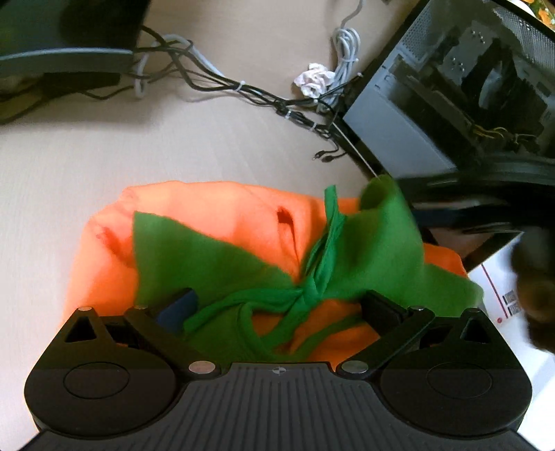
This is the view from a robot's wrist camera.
(1) depth from camera for the spot at <102, 93>
Measure in cm.
Solution: 23.4 centimetres
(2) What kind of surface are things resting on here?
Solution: They are resting on a smooth, pale tabletop.
(3) Is the spot at <224, 120> farther from the camera than the spot at <246, 91>, or is it the other way around?
Solution: the spot at <246, 91>
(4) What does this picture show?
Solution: A robot's black gripper is close to a tied bundle of green and orange cloth, with cables and dark screen-like equipment in the background.
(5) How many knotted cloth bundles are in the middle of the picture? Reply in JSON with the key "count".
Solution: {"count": 1}
(6) Work out how far the pale tabletop at <173, 146> is from the camera's viewpoint. Measure in cm.
Solution: 24.4 centimetres
